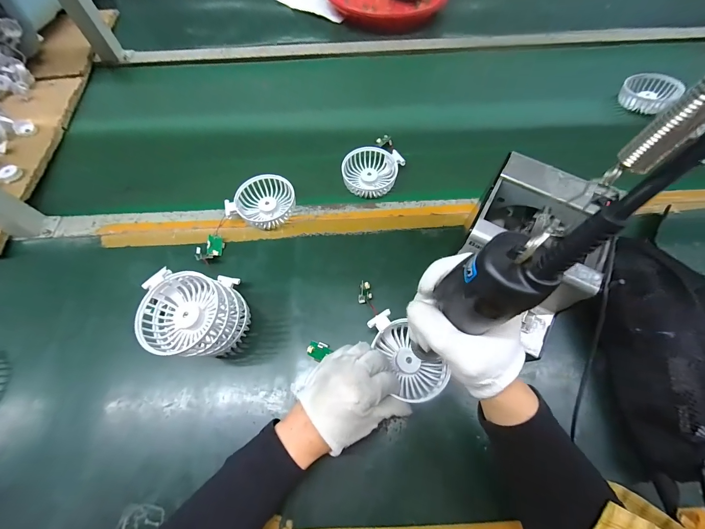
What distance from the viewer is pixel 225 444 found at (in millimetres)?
355

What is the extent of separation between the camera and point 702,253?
0.428m

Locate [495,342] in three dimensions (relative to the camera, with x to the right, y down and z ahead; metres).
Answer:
(0.099, 0.054, 0.211)

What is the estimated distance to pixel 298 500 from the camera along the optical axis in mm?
331

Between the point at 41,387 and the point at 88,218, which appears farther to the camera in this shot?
the point at 88,218

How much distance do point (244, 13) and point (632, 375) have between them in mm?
976

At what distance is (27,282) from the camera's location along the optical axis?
1.487 ft

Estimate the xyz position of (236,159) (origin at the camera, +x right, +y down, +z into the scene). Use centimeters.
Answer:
(-19.9, -18.0, 52.1)

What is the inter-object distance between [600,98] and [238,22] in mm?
781

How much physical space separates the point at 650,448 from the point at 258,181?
59.0cm

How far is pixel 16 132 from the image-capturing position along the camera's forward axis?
0.533m

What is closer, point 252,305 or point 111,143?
point 252,305

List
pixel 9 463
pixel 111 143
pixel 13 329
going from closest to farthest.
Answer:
1. pixel 9 463
2. pixel 13 329
3. pixel 111 143

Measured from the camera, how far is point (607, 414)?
1.173ft

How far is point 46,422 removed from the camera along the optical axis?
15.01 inches

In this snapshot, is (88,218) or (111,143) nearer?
(88,218)

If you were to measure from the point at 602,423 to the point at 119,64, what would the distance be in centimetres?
104.5

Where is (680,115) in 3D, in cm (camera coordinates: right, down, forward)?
(54.0, -24.5, 50.0)

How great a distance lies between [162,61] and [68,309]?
0.555 metres

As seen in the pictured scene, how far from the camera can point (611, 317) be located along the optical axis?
378 millimetres

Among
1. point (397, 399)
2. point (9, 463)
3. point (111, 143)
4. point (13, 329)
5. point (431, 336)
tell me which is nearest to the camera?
point (431, 336)

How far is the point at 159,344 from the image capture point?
1.089ft
